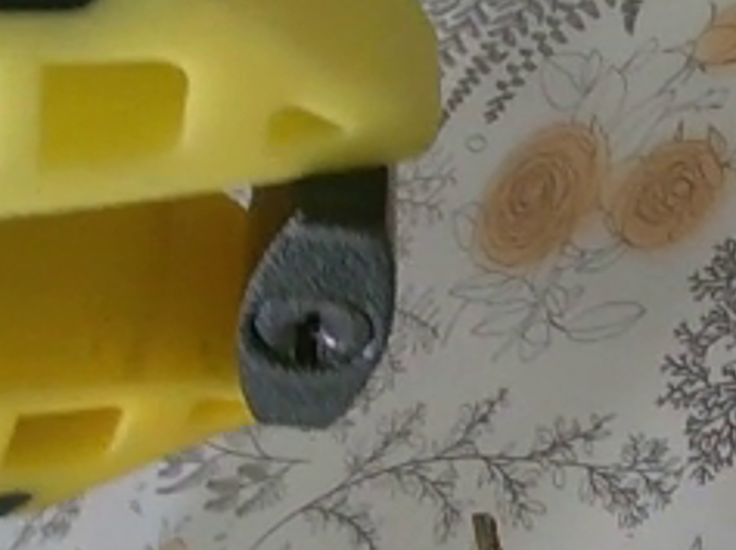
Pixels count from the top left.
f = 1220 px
The black padlock — how wide is it in reality? Report lengths in inches.
Answer: 0.5
